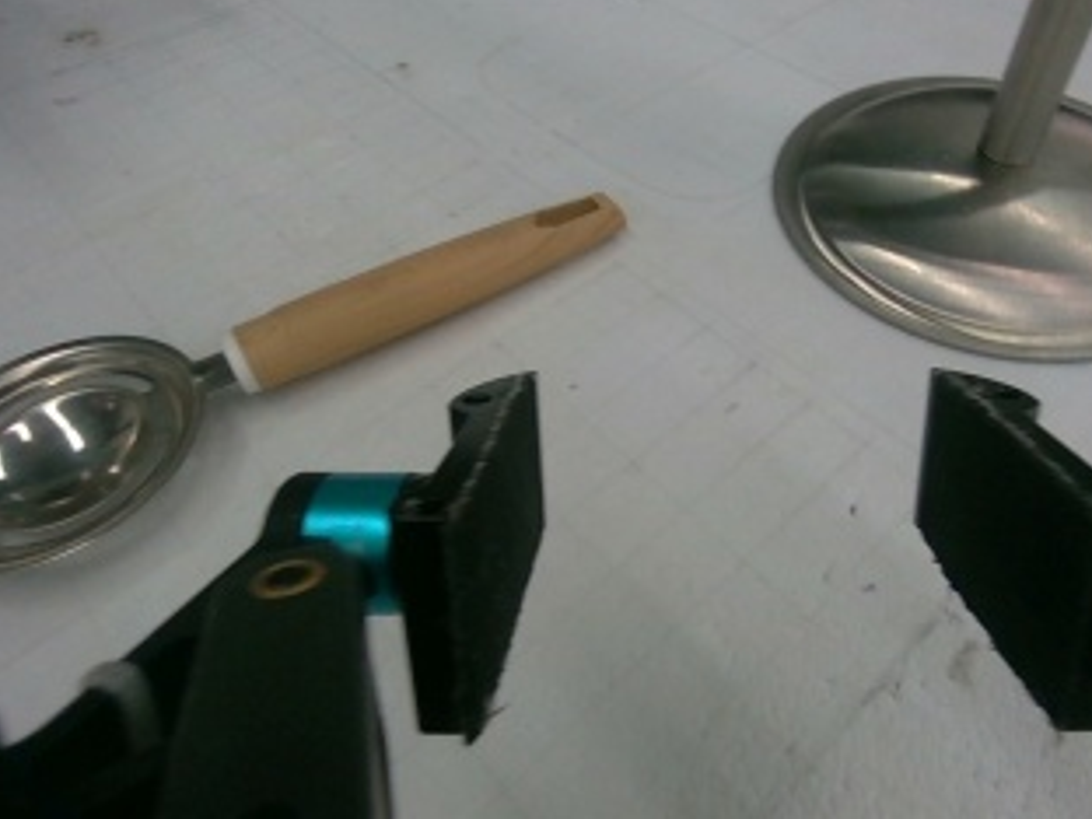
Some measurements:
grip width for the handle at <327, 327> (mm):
20
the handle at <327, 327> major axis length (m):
0.120
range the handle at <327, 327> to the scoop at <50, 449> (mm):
71
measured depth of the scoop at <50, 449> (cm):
18.7
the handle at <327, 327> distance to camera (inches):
8.1
